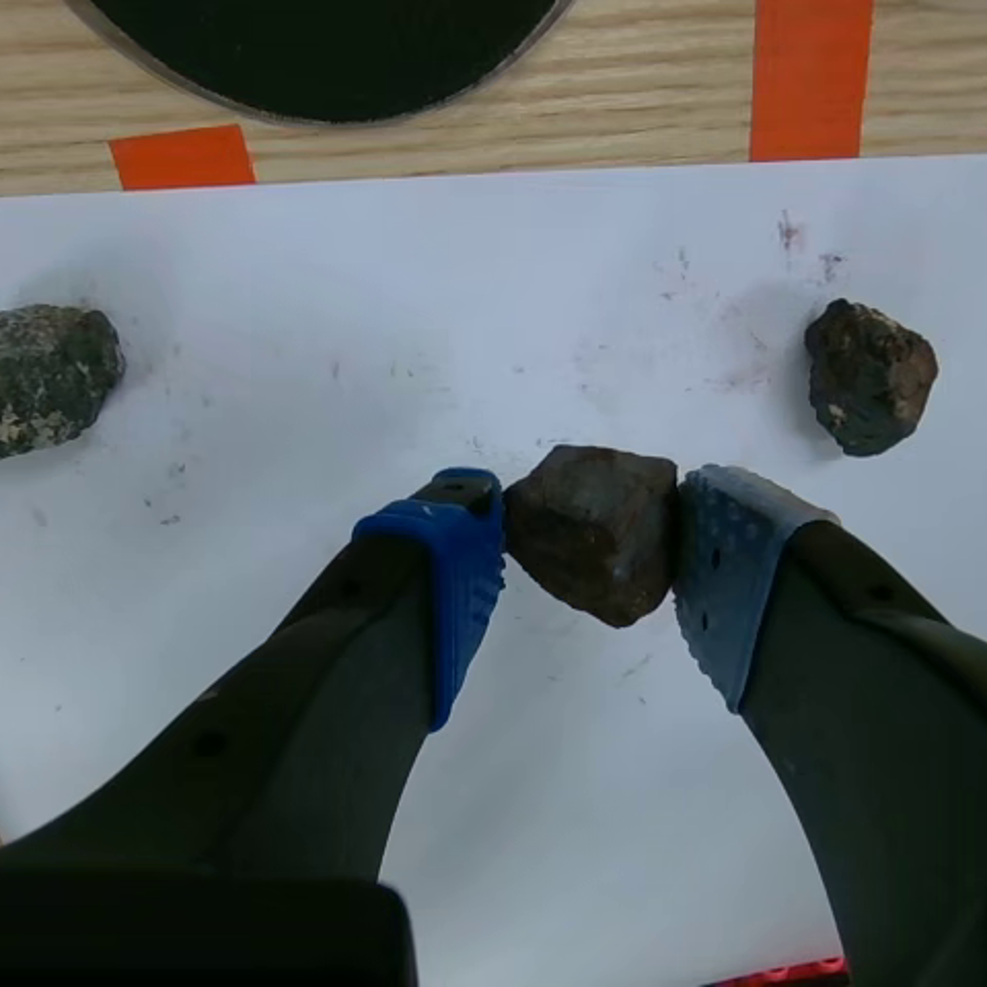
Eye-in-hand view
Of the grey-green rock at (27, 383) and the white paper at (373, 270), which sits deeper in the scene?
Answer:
the white paper
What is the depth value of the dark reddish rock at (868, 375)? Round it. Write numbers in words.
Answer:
thirteen centimetres
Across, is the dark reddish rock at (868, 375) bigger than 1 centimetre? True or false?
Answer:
true
